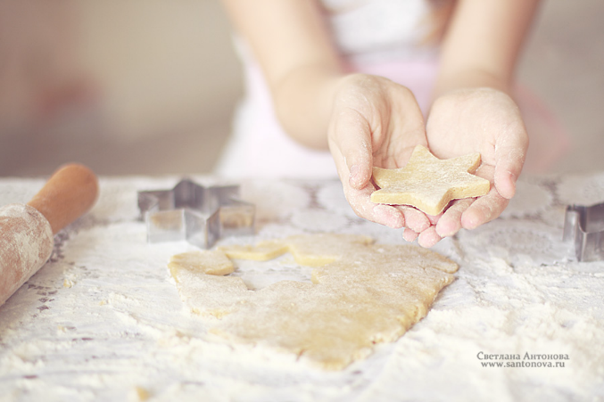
What is the length of the metal cookie cutter seen at (195, 213) at its widest or tallest, whichever is longer? Reply in plain English.

A ruler laid along the metal cookie cutter seen at (195, 213) would read about 8.4 cm.

What does the star-shaped cookie dough seen at (429, 181) measure lengthwise? Reply in plain English.

Taking its longest dimension, the star-shaped cookie dough seen at (429, 181) measures about 7.6 cm.

What's the distance from my viewpoint to the dough scrap seen at (326, 303)? Reply in plain English.

The camera depth at the dough scrap seen at (326, 303) is 44.3 cm.

How far into the scene is the star-shaped cookie dough seen at (429, 181), counting from the camera? Reply in plain English.

The star-shaped cookie dough seen at (429, 181) appears at a camera distance of 48.6 cm.

Could you estimate how far the metal cookie cutter seen at (195, 213) is from the camera? Reply in plain English.

From the viewpoint of this photo, the metal cookie cutter seen at (195, 213) is 53.9 cm away.

